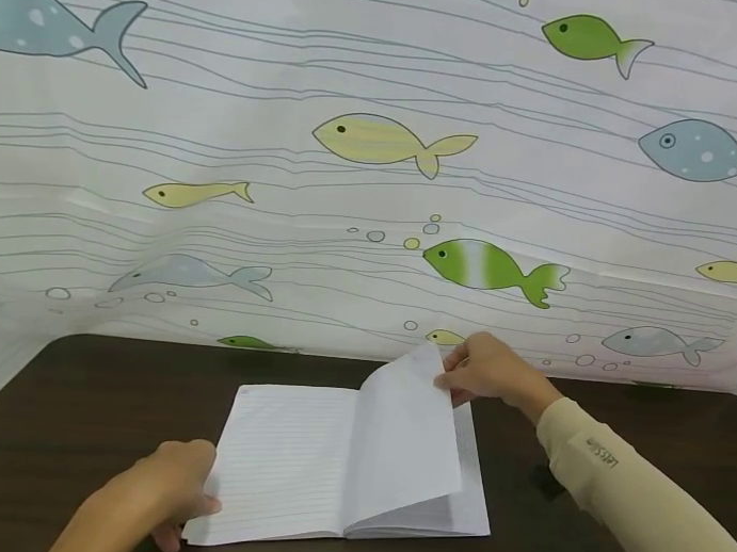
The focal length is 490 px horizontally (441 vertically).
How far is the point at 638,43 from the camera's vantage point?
16.13 inches

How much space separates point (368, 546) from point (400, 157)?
0.42m

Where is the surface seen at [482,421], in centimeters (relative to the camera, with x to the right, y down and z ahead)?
(14.7, 21.1, 62.5)

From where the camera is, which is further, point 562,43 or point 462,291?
point 462,291

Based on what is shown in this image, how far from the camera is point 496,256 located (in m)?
0.56

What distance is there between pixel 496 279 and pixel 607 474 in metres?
0.29

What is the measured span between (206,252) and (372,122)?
0.25m

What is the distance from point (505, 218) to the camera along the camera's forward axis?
53.9cm

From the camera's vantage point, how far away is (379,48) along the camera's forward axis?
16.17 inches

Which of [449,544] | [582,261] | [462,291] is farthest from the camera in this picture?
[462,291]

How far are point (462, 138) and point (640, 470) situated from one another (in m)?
0.36

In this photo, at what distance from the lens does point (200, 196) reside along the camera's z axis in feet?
1.68

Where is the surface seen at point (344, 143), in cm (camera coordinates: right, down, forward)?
(-1.9, -13.3, 47.3)

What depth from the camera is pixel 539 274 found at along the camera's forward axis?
0.56 metres

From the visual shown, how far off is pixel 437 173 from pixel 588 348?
13.37 inches

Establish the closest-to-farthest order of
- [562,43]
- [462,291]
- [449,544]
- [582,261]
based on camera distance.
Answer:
1. [562,43]
2. [449,544]
3. [582,261]
4. [462,291]

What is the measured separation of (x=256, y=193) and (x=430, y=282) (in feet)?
0.71

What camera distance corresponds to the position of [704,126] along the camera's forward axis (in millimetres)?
436

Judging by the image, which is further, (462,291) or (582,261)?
(462,291)

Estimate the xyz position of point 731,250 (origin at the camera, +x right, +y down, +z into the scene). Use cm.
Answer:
(41.5, -3.5, 49.5)

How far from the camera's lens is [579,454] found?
0.36 metres

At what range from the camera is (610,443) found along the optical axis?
0.36m
